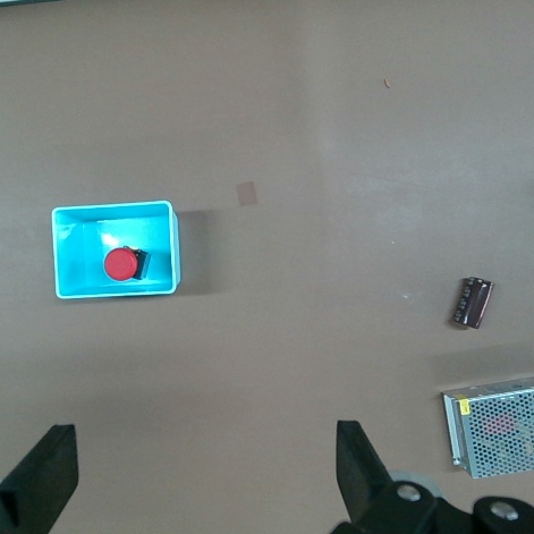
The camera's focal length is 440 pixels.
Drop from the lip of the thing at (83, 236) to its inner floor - 2.7 inches
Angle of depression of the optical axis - 89°
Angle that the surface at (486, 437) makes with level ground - 3°
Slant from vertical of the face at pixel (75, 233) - 7°
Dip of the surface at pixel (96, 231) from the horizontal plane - 2°
